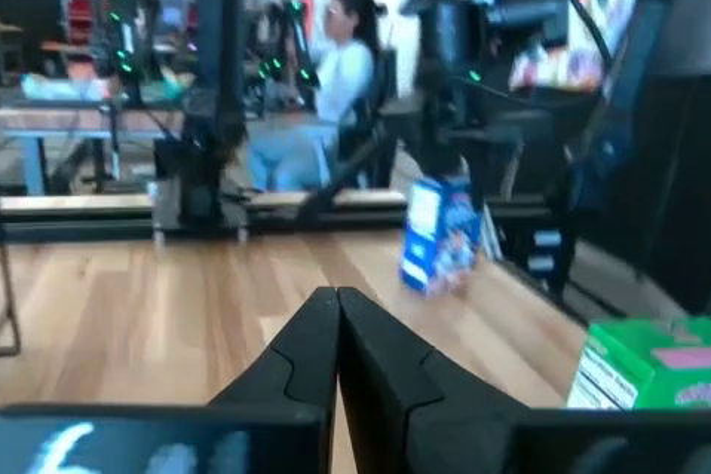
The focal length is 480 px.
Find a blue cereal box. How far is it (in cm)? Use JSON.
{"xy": [444, 220], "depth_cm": 50.6}
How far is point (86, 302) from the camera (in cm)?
47.7
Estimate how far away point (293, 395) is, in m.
0.060
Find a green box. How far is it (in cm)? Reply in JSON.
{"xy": [658, 364], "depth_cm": 22.6}
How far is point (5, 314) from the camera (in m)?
0.376
